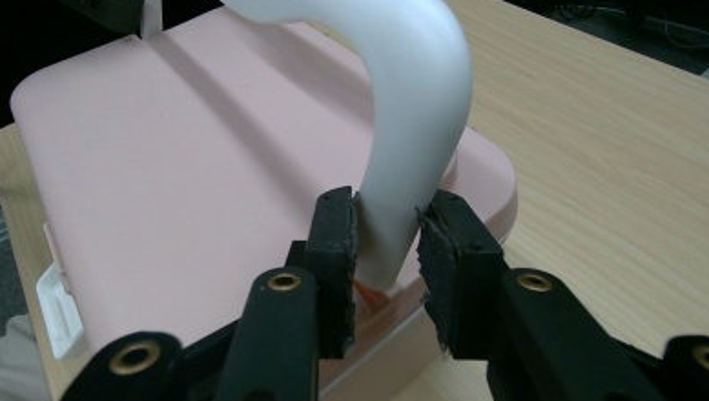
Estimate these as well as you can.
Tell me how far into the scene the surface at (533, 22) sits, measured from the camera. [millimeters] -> 476 mm.
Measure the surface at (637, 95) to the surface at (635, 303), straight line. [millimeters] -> 228 mm or so.
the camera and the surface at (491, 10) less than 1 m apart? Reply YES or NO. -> YES.
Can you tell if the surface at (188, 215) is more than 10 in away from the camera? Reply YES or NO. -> NO.
